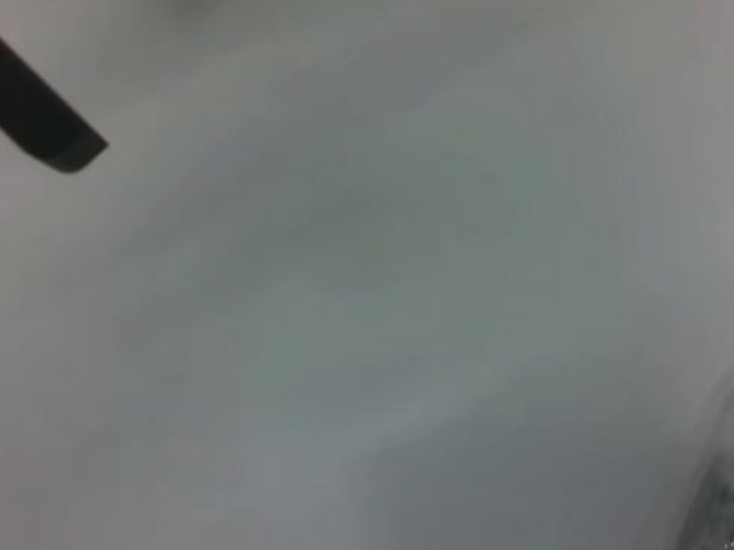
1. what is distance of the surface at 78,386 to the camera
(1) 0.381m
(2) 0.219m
2
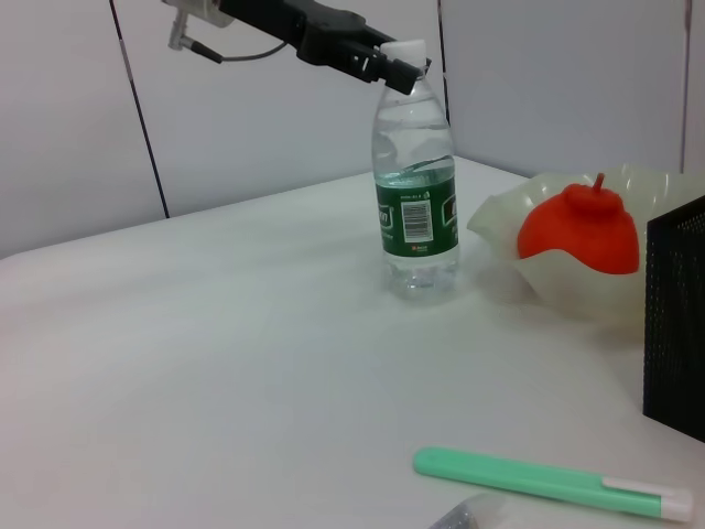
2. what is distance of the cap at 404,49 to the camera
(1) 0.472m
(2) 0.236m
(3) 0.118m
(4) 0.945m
1
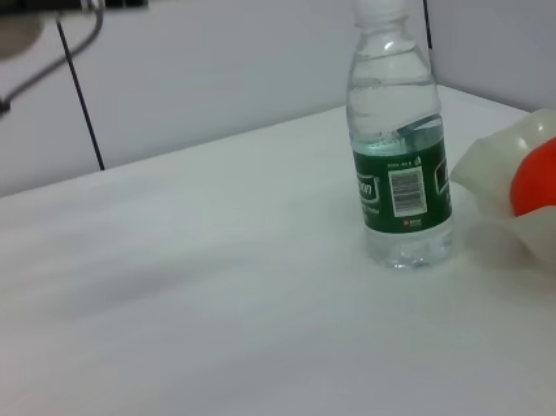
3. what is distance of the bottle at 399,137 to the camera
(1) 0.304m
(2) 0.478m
2
